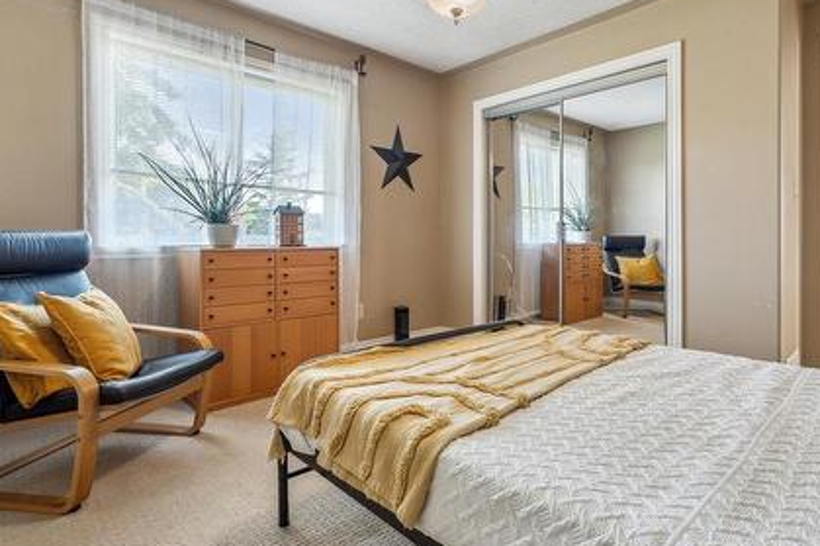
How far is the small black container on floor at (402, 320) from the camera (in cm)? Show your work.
Edge pixels: (401, 304), (401, 340)
Physical span ≈ 31.9 cm
Span in the image = 340 - 304 = 36 px
Focal length ≈ 470 px
Distance = focal length × physical span / span in the image = 470 × 31.9 / 36 = 416.5 cm
